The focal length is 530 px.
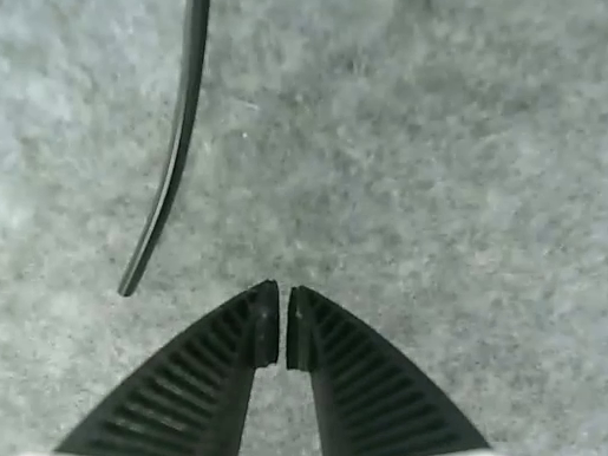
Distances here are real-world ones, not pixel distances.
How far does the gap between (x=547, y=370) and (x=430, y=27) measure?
0.09 meters

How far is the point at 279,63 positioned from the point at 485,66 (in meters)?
0.04

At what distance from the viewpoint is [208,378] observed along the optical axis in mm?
96

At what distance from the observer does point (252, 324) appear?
0.363ft

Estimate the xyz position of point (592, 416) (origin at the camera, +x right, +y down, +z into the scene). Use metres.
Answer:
(0.078, 0.051, 0.142)

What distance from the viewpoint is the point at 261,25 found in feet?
0.37

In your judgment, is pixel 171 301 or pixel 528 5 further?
pixel 171 301

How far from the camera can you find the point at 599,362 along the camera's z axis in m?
0.14

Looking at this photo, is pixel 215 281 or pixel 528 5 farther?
pixel 215 281

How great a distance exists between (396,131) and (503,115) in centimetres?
2.4

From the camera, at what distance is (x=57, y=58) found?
0.12m

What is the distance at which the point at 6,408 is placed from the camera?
0.474 ft

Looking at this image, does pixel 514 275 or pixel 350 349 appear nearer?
pixel 350 349

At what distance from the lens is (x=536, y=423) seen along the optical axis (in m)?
0.14

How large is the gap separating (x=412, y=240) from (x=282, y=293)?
0.112 ft

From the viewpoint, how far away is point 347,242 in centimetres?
12.7

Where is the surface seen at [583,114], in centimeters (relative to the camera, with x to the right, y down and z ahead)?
(6.2, -2.5, 11.6)
